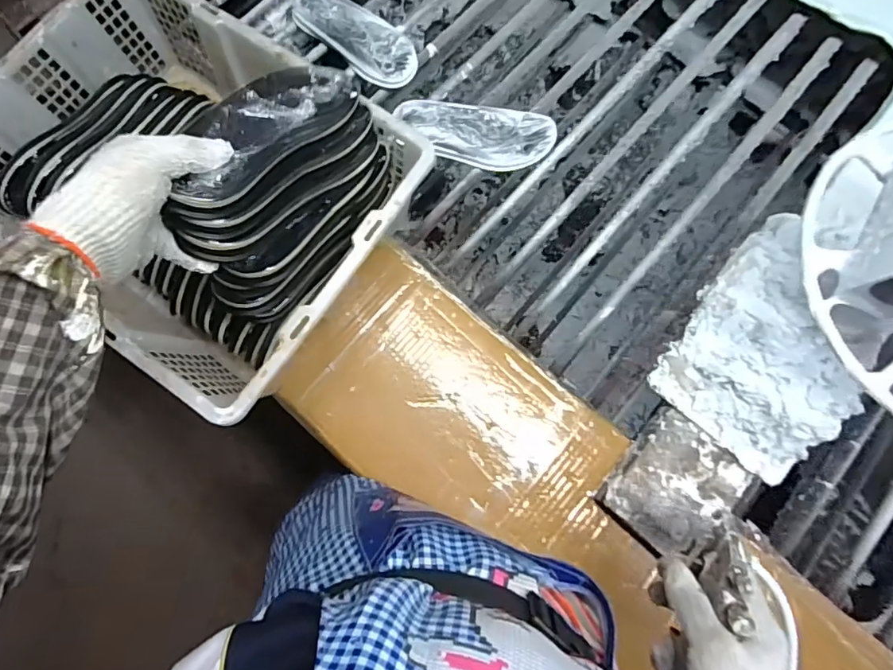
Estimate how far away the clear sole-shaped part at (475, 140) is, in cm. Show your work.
Endpoints: (393, 117), (556, 137)
Physical size ≈ 24.1 cm
Size in the image = sqrt((556 - 393)^2 + (137 - 117)^2) = 164 px
Focal length ≈ 530 px
Depth = focal length * physical size / size in the image = 530 * 24.1 / 164 = 77.9 cm
